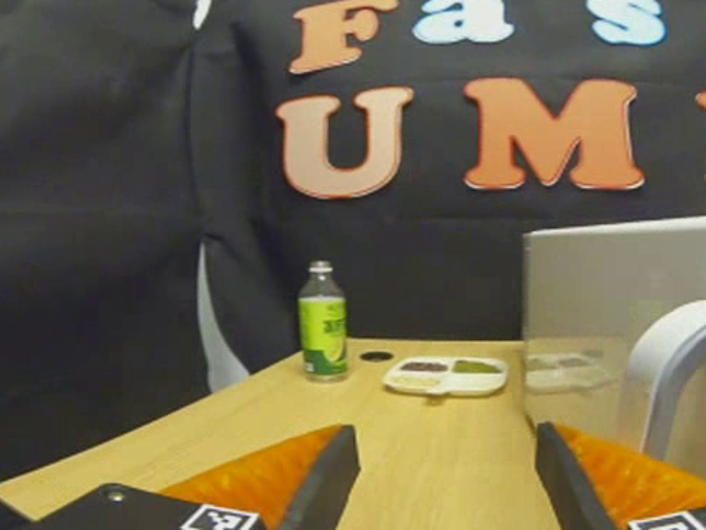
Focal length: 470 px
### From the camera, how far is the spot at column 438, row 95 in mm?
Approximately 902 millimetres

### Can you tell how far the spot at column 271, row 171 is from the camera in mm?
Approximately 1062 millimetres

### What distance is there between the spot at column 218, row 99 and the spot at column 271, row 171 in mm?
Approximately 269 millimetres

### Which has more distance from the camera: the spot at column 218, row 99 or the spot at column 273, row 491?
The spot at column 218, row 99

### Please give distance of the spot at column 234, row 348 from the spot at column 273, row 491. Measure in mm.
Approximately 1052 millimetres

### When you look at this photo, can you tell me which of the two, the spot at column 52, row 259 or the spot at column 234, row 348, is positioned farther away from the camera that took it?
The spot at column 234, row 348

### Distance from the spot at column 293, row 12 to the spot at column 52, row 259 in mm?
Approximately 858 millimetres

